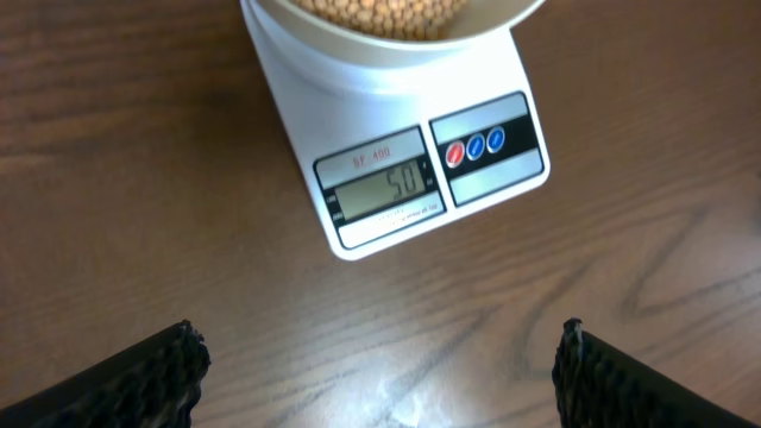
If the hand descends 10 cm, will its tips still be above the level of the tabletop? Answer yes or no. Yes.
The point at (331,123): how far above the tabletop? 2.2 cm.
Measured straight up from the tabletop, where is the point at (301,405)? 0.0 cm.
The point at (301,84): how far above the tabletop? 2.3 cm.
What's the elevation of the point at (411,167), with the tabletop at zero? 1.9 cm.
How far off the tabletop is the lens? 23.9 cm.
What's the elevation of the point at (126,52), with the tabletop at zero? 0.0 cm.
